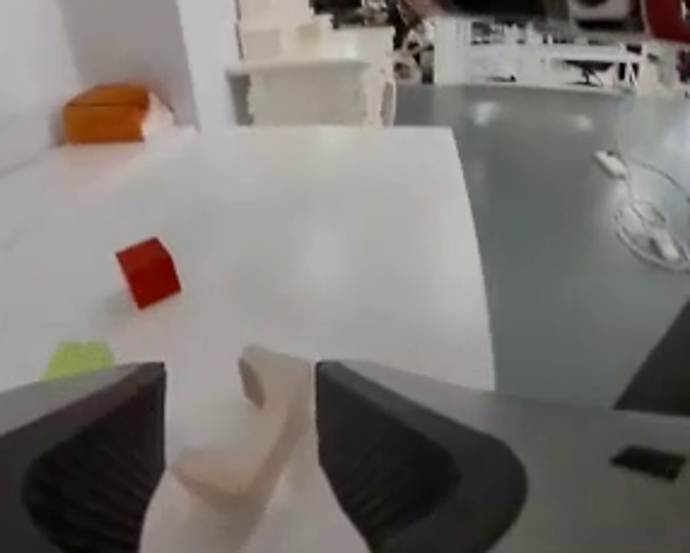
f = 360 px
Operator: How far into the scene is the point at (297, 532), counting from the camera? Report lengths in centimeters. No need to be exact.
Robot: 13 centimeters.
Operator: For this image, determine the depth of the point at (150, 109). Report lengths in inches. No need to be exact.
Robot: That's 16 inches.
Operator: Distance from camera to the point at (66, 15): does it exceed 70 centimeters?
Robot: no
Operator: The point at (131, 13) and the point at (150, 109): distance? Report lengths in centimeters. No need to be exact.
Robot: Roughly 15 centimeters.
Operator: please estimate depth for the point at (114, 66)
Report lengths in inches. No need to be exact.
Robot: Depth: 16 inches.
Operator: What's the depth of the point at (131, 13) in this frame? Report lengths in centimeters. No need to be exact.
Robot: Approximately 36 centimeters.
